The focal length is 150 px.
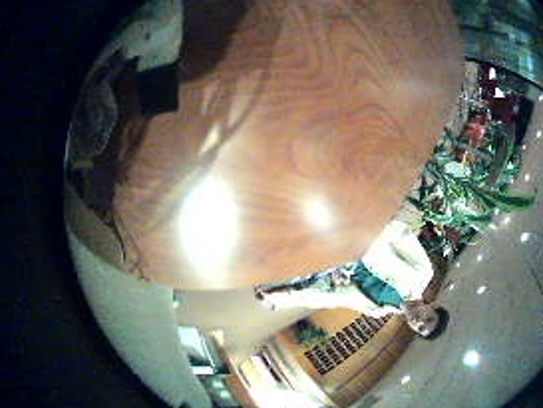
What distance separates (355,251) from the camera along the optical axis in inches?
10.72

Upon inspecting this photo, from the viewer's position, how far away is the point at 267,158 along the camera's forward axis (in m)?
0.107

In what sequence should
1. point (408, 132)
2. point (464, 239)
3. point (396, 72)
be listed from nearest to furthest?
point (396, 72) < point (408, 132) < point (464, 239)

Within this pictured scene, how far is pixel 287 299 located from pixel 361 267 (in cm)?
38.6

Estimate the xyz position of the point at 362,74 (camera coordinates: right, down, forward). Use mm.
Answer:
(65, -108, 78)

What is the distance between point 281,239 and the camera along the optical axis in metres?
0.164

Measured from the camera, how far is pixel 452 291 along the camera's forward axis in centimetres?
198.8

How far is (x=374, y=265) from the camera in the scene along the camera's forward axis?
0.542 m

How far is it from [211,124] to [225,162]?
26 mm

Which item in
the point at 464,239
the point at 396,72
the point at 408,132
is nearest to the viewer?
the point at 396,72

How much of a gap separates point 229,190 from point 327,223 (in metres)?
0.122

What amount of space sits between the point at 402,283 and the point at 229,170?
807 millimetres

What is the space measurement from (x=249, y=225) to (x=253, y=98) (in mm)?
100

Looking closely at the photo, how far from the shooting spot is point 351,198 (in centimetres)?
16.4

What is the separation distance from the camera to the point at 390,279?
499mm

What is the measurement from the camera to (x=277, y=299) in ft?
2.093

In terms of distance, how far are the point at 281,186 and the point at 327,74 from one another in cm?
9.3

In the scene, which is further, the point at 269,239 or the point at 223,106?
the point at 269,239

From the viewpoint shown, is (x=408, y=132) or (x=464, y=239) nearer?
(x=408, y=132)

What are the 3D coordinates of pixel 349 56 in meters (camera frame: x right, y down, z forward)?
(0.046, -0.111, 0.069)

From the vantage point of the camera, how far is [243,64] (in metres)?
0.068

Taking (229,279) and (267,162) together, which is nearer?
(267,162)

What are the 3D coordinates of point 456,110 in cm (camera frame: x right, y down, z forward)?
(307.9, -168.3, 87.6)
